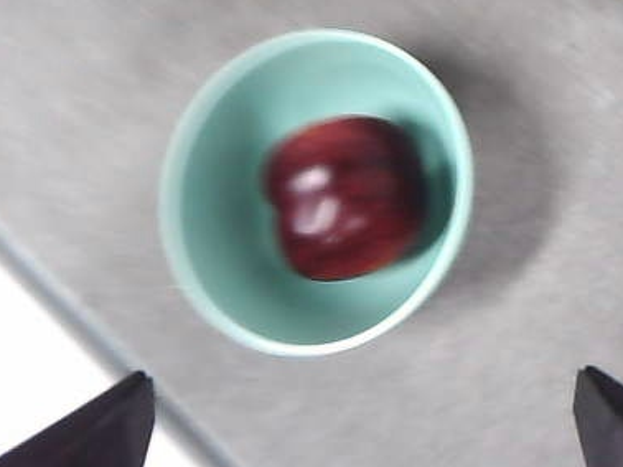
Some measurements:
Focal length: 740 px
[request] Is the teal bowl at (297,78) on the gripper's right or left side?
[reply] Left.
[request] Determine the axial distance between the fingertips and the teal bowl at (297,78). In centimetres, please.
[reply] 19.2 centimetres.
